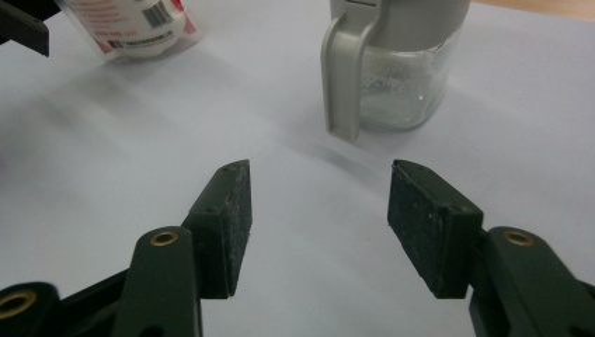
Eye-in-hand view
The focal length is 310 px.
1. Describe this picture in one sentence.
A black two-fingered gripper is open above a white surface, with a clear container that has a grey handle and a wrapped white item with red print and a barcode further back.
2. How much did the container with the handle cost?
The photo can't tell me that.
3. Can you measure point [119, 191] to the point @ [129, 21] (millimeters)? Number only.
168
4. From point [533, 18], how far is the jar @ [397, 69] (millimeters)? Number only.
183
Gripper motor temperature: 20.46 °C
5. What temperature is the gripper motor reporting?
The gripper motor is reporting 20.46 °C.
6. Give me the range from the camera to the jar @ [397, 69]. Use millimeters. Number only.
186
7. Depth of the point @ [129, 21] from the viewer (millimeters)? Number only.
291
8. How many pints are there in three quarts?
There are six pints in three quarts.
